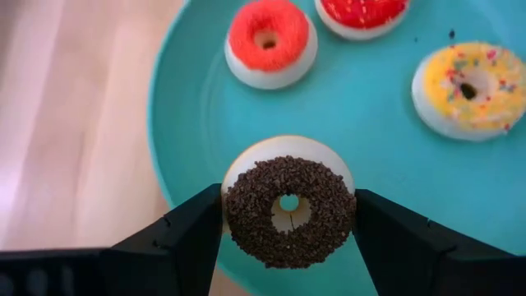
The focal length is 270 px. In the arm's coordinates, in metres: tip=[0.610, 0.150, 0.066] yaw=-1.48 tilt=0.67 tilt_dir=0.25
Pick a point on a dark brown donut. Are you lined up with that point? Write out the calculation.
Dark brown donut: pixel (289, 210)
Where the gripper would land if it went straight down: (289, 196)
Gap right in the image ≈ 0.000 m
Gap up in the image ≈ -0.007 m
Image right, in the arm's axes = (cos(yaw), sin(yaw)) = (cos(-1.48), sin(-1.48)) = (0.091, -0.996)
Image up, in the arm's axes = (-sin(yaw), cos(yaw)) = (0.996, 0.091)
Move = gap right * image right + gap up * image up = 0.000 * (0.091, -0.996) + (-0.007) * (0.996, 0.091) = (-0.007, -0.001) m
New position = tip + move = (0.610, 0.150) + (-0.007, -0.001) = (0.603, 0.149) m
Distance to move = sqrt((-0.007)^2 + (-0.001)^2) = 0.007 m
Lined up (within 0.02 m)? 0.007 < 0.02, so yes
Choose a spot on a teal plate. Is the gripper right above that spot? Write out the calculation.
Teal plate: pixel (189, 107)
Where the gripper would land if it went straight down: (289, 196)
Gap right in the image ≈ -0.053 m
Gap up in the image ≈ 0.050 m
Image right, in the arm's axes = (cos(yaw), sin(yaw)) = (cos(-1.48), sin(-1.48)) = (0.091, -0.996)
Image up, in the arm's axes = (-sin(yaw), cos(yaw)) = (0.996, 0.091)
Move = gap right * image right + gap up * image up = -0.053 * (0.091, -0.996) + 0.050 * (0.996, 0.091) = (0.045, 0.057) m
New position = tip + move = (0.610, 0.150) + (0.045, 0.057) = (0.655, 0.207) m
Distance to move = sqrt(0.045^2 + 0.057^2) = 0.073 m
Lined up (within 0.02 m)? 0.073 >= 0.02, so no
